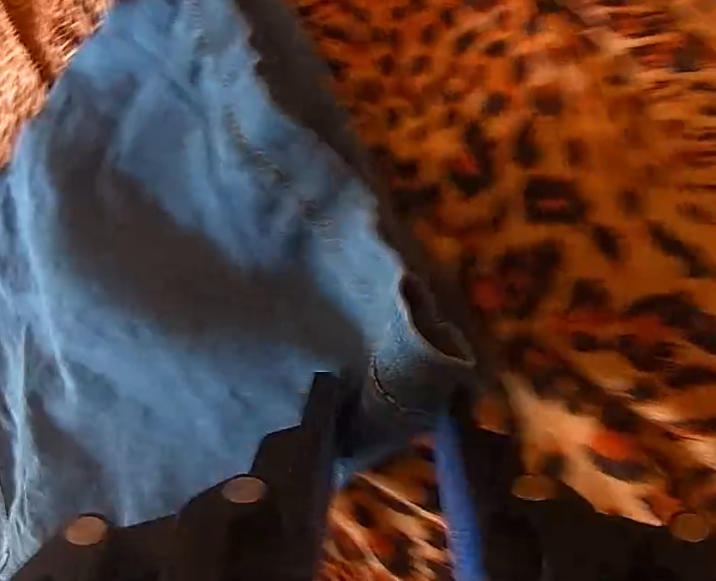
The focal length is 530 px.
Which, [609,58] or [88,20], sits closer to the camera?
[609,58]

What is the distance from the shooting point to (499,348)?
0.394 feet

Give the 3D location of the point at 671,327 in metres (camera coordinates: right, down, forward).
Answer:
(0.068, 0.009, 0.100)

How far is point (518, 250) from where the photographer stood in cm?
11.8

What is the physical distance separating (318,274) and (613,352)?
0.252ft

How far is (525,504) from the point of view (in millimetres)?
78

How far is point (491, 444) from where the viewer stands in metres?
0.095

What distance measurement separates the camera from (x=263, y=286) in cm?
14.9

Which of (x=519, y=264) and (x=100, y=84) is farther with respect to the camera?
(x=100, y=84)

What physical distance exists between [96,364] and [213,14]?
0.136 meters

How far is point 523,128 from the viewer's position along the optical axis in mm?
116

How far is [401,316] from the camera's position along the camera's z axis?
11.2cm

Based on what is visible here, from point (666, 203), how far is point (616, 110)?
24 mm

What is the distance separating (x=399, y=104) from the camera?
0.133 m

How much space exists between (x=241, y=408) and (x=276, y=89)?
0.310ft

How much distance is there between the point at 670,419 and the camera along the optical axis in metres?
0.099

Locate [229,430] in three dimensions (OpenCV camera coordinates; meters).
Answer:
(-0.041, 0.045, 0.161)

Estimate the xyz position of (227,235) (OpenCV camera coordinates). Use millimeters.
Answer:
(-39, -16, 155)

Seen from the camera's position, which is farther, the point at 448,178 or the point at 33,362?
the point at 33,362

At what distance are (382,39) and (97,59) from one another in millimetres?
129

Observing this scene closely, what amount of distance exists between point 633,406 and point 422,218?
0.068 metres

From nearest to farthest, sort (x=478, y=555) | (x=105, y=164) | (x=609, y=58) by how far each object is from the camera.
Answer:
(x=478, y=555)
(x=609, y=58)
(x=105, y=164)

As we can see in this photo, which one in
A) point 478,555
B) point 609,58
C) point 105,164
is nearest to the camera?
point 478,555
